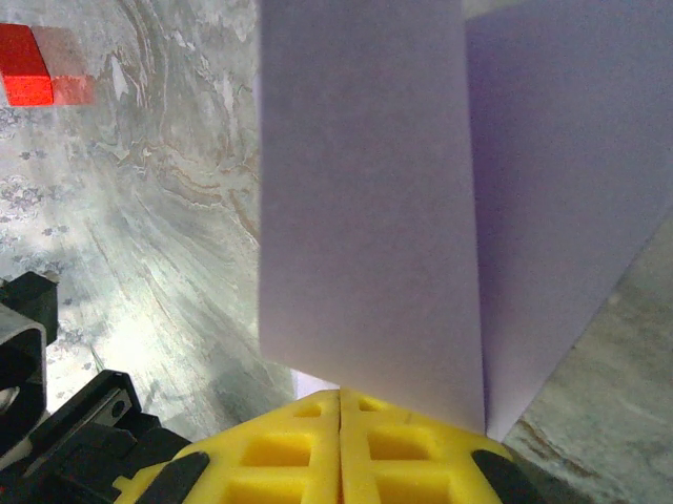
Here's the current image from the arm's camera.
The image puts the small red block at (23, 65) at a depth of 31 cm.
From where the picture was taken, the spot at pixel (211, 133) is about 12 cm away.
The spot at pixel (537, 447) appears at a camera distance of 6 cm.
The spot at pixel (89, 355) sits 69 cm from the camera.
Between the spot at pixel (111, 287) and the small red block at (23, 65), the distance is 18 cm.
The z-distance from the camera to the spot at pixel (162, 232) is 18 cm.
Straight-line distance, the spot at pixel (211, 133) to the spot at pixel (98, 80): 13 cm.
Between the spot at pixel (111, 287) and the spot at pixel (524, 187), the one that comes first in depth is the spot at pixel (524, 187).
